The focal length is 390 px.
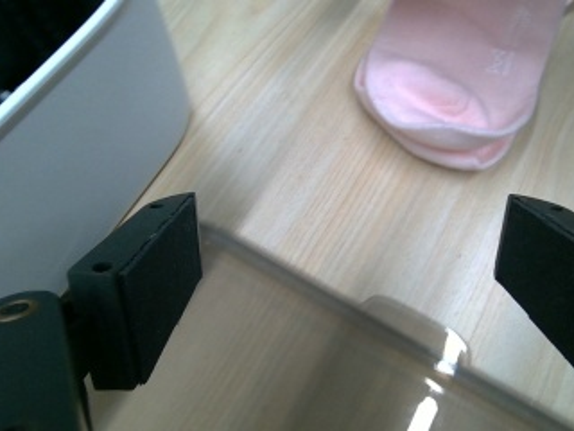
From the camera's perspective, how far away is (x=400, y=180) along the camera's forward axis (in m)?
0.166

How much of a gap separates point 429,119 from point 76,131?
0.142 metres

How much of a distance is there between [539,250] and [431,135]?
0.111 metres

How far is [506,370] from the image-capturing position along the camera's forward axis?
13.7 centimetres

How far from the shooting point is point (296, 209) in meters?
0.164

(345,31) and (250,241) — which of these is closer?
(250,241)

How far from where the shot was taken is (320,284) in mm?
152

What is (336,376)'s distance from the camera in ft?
0.460

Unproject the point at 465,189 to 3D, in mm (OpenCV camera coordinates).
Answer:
(78, -11, 164)

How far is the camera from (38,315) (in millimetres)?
69

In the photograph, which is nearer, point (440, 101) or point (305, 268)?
point (305, 268)

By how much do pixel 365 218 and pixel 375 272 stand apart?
23mm

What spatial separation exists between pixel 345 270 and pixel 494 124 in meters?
0.100

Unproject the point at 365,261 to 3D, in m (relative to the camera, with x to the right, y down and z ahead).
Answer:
(0.032, 0.018, 0.155)

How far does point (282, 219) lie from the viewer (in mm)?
163

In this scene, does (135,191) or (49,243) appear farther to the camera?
(135,191)

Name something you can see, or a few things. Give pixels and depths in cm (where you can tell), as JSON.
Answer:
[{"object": "pink sock", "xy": [454, 88], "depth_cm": 18.2}, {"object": "clear plastic tray", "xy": [302, 284]}]

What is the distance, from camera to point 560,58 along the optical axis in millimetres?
186
